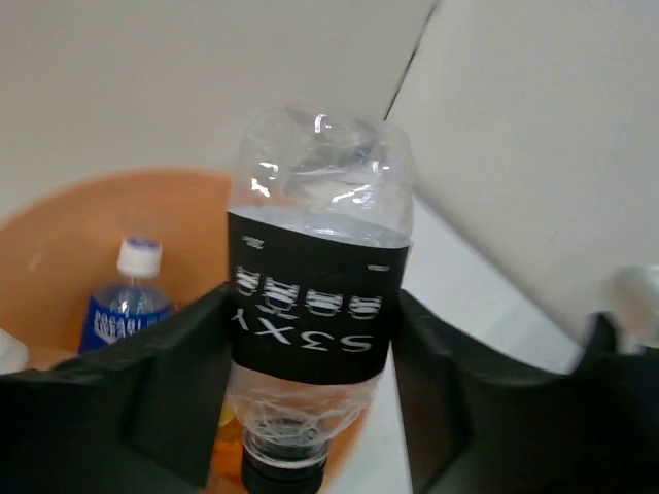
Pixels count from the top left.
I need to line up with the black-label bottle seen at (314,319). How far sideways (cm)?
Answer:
0.2 cm to the right.
